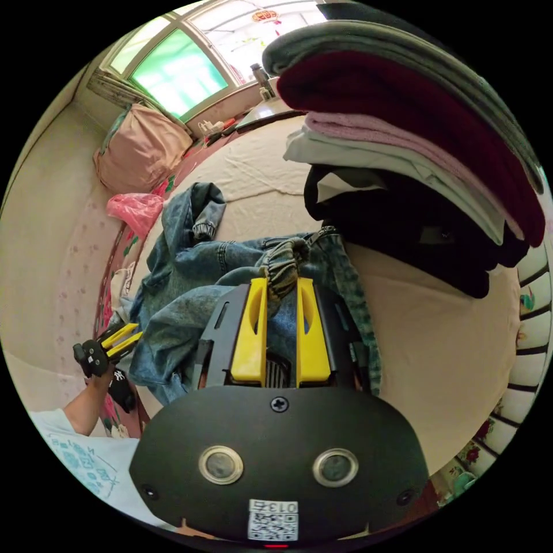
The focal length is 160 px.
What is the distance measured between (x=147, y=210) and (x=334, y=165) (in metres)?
1.112

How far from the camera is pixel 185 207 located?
40.0cm

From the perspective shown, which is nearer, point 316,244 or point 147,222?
point 316,244

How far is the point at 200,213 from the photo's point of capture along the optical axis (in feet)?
1.344

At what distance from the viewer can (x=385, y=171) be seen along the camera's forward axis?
130 millimetres

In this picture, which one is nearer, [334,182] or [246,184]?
[334,182]

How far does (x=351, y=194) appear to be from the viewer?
0.613ft

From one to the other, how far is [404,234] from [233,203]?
1.430 feet

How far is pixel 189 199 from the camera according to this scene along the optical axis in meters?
0.406

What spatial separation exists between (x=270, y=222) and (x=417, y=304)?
13.57 inches

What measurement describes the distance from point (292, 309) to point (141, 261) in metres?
0.731

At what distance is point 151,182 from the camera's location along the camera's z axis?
1237mm

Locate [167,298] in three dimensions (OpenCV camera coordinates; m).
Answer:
(-0.315, 0.048, 0.398)

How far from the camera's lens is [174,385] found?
0.978 feet

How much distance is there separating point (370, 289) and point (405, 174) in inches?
7.21

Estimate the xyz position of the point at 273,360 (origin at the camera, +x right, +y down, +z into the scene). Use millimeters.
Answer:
(-6, 138, 259)

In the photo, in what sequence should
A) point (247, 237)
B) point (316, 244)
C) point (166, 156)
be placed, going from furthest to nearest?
1. point (166, 156)
2. point (247, 237)
3. point (316, 244)

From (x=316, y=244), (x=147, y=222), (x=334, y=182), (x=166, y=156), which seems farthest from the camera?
(x=166, y=156)

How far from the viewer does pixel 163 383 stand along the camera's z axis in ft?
1.009

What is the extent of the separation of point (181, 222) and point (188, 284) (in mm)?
180

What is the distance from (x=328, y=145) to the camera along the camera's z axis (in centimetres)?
14.5

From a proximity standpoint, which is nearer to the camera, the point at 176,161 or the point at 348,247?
the point at 348,247

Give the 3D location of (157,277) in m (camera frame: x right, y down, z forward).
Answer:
(-0.364, -0.010, 0.408)
